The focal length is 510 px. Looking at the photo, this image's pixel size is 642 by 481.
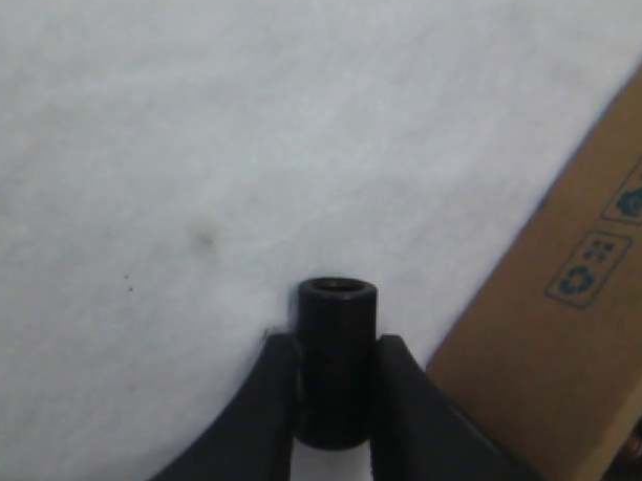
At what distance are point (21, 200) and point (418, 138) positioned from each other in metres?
0.09

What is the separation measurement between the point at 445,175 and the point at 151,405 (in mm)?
87

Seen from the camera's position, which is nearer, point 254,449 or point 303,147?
point 254,449

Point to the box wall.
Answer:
[576, 343]

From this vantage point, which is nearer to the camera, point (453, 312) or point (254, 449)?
point (254, 449)

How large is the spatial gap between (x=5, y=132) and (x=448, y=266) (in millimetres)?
102

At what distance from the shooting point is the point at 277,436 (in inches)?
2.82

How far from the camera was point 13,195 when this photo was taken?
0.10 m

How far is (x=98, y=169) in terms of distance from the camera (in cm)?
10.3

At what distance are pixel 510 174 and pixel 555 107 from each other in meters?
0.02

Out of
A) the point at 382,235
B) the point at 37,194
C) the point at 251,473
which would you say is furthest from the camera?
the point at 382,235

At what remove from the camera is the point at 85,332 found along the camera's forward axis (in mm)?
110

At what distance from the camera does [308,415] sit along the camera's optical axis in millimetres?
109

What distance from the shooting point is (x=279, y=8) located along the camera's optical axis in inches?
4.14

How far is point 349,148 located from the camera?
4.60 inches

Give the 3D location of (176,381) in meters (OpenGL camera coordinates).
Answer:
(-0.032, -0.032, -0.118)

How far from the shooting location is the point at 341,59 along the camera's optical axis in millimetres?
111

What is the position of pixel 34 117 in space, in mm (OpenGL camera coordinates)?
(-54, 23, -97)

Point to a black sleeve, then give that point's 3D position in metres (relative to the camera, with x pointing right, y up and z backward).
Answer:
[337,359], at (0.003, -0.024, -0.106)
